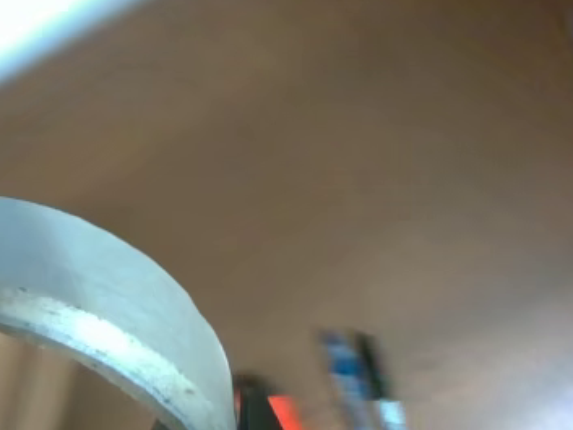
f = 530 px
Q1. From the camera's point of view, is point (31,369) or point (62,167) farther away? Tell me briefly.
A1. Point (62,167) is more distant.

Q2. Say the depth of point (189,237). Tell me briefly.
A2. Roughly 44.8 cm from the viewpoint.

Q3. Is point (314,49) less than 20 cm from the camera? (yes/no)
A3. no

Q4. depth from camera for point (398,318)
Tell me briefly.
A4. Looks like 43.2 cm.

